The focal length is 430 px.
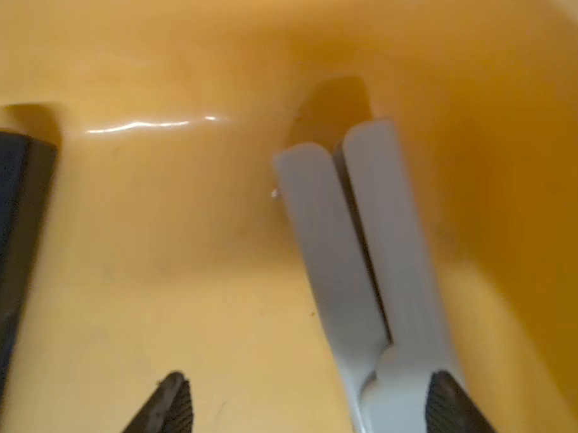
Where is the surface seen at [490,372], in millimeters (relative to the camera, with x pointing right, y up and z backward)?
(65, -46, -143)

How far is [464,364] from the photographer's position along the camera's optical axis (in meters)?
0.144

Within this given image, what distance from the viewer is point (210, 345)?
14.6 centimetres

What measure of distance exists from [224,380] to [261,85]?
0.088 metres

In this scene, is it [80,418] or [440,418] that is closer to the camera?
[440,418]

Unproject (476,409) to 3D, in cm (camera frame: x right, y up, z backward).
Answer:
(3.5, -3.3, -8.4)

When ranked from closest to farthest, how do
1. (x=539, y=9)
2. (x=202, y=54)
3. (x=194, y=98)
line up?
(x=539, y=9) → (x=202, y=54) → (x=194, y=98)

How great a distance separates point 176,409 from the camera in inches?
3.65

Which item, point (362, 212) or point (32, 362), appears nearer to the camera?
point (362, 212)

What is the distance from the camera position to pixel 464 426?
0.080 metres

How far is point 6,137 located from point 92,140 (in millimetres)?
23

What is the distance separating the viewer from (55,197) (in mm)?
142

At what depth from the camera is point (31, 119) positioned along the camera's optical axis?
0.132m

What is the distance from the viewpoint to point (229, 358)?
14.6cm

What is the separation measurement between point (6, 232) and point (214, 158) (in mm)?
61

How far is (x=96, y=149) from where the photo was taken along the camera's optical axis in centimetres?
14.1

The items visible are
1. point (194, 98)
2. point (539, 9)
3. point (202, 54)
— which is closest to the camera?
point (539, 9)

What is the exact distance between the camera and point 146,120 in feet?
0.452

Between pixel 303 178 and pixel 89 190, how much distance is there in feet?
0.236

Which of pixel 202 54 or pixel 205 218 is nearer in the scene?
pixel 202 54

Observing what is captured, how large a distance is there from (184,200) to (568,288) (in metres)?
0.111

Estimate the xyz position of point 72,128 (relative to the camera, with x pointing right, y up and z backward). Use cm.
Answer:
(-6.9, 2.7, -13.7)

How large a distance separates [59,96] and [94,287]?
57 mm
